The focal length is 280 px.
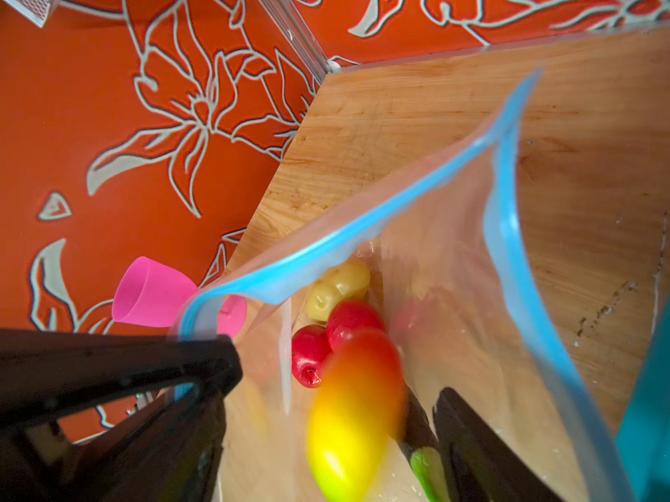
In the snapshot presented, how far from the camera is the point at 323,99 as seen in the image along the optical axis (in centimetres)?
57.7

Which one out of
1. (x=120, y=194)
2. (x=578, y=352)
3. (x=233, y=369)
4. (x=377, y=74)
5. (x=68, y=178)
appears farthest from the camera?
(x=377, y=74)

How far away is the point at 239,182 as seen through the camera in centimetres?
59.0

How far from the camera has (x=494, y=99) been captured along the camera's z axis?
1.172 ft

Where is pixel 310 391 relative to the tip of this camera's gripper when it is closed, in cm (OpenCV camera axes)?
(-2.9, 11.8, 26.5)

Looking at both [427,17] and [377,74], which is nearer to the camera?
[427,17]

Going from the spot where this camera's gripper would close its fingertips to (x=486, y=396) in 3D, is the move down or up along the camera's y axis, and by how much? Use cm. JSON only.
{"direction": "down", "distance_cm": 7.4}

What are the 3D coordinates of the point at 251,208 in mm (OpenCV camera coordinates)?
(-189, -90, 626)

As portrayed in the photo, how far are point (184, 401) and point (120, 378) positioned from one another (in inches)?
0.88

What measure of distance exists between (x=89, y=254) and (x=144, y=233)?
0.08 m

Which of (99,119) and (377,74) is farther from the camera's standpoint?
(377,74)

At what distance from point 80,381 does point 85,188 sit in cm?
48.4

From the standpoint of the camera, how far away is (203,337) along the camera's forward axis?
99mm

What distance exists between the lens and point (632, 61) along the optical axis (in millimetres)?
284

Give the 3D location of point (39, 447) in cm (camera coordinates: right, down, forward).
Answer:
(-9.0, 5.6, 8.6)

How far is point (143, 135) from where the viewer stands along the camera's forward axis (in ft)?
1.49

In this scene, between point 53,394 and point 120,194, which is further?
point 120,194

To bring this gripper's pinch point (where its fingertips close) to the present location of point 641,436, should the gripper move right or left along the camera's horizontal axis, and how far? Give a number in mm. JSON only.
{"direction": "right", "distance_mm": 144}

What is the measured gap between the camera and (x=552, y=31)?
35.6 cm

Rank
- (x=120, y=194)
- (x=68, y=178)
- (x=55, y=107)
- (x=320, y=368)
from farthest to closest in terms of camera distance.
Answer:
1. (x=120, y=194)
2. (x=68, y=178)
3. (x=55, y=107)
4. (x=320, y=368)

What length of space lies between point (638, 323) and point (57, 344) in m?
0.35

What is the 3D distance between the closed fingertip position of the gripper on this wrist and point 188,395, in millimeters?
48

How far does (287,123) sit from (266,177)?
12.4 centimetres

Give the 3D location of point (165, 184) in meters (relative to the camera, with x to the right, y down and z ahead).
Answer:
(-0.303, -0.112, 0.497)

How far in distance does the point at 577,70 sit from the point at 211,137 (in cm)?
55.0

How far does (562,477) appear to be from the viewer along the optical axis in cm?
21.8

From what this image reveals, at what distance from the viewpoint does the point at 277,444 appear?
0.36m
